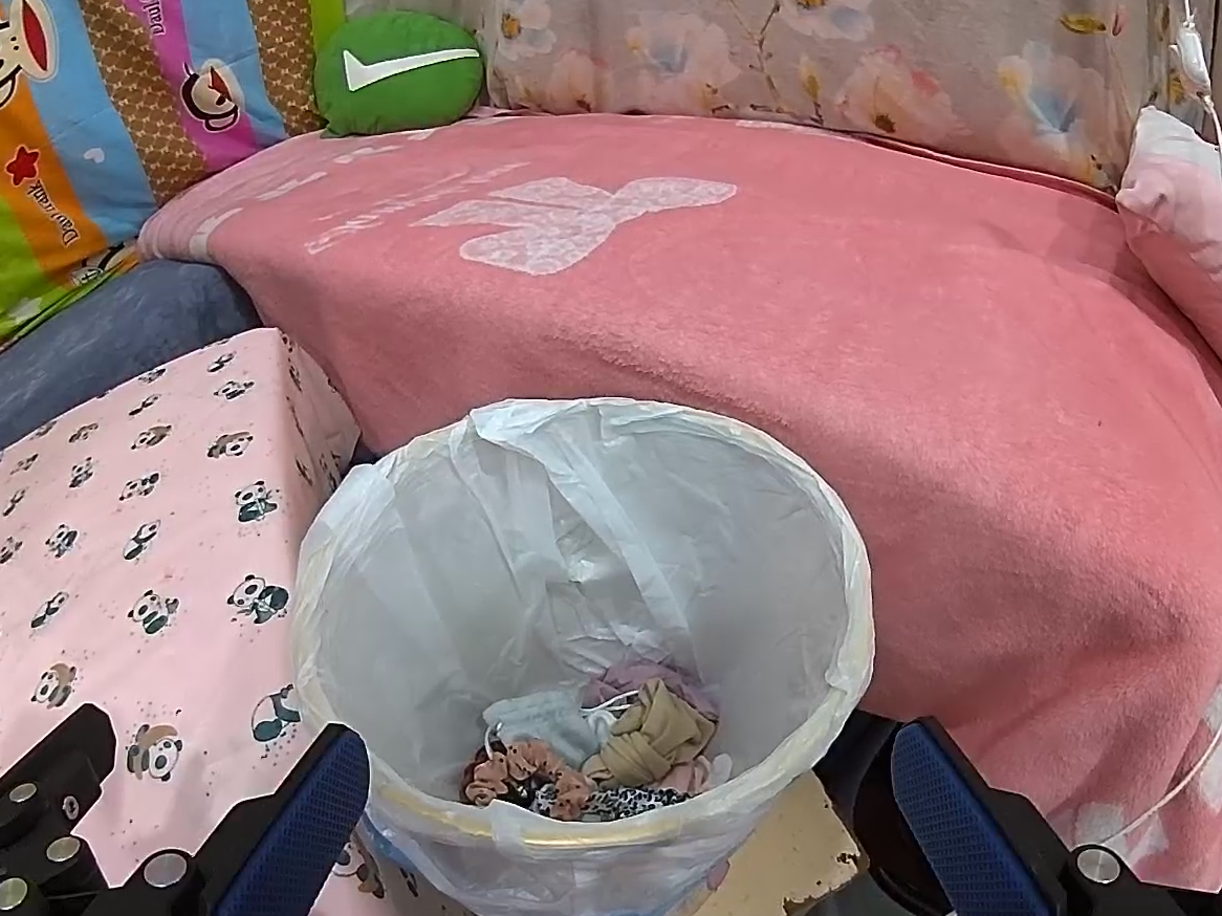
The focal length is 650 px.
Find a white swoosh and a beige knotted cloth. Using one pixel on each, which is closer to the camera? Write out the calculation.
White swoosh: pixel (362, 73), depth ≈ 90.9 cm
Beige knotted cloth: pixel (658, 731), depth ≈ 39.2 cm
Comparison: 39.2 < 90.9
Closer: beige knotted cloth
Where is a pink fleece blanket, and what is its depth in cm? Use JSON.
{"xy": [955, 339], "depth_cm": 33.7}
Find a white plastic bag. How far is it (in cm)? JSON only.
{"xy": [530, 546], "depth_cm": 38.1}
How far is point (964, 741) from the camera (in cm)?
34.0
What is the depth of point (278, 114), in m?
0.900
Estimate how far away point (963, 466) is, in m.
0.274
